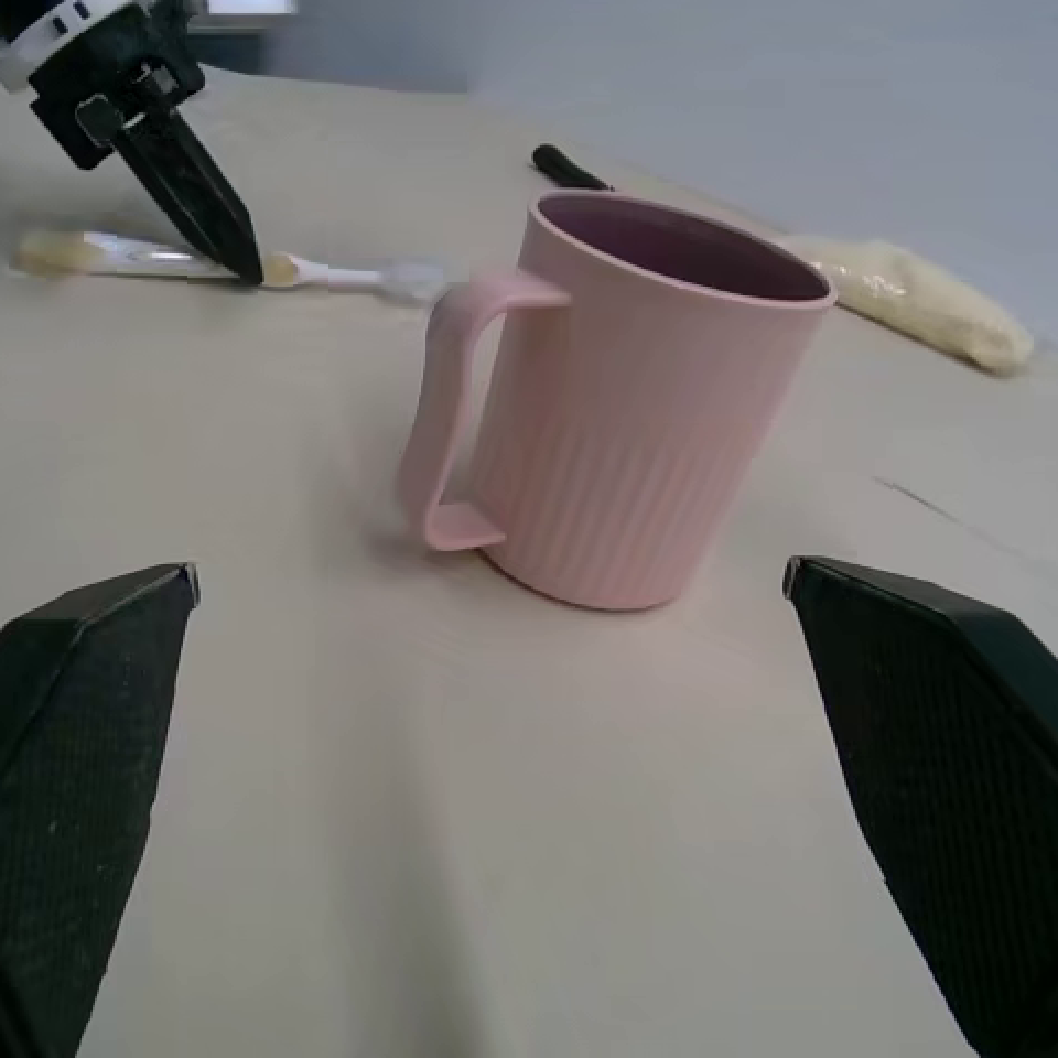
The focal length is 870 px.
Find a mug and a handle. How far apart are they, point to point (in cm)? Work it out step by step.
Mug: pixel (657, 329), depth ≈ 19.4 cm
Handle: pixel (452, 527), depth ≈ 23.5 cm
Difference in the image plane ≈ 6.4 cm
Depth difference = 23.5 - 19.4 = 4.1 cm
Distance = sqrt(difference in the image plane^2 + depth difference^2) = sqrt(6.4^2 + 4.1^2) = 7.6 cm
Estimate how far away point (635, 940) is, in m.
0.162
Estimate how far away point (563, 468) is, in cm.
22.0
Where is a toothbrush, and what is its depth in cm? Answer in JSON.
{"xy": [45, 252], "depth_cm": 35.1}
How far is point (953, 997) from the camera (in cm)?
7.1
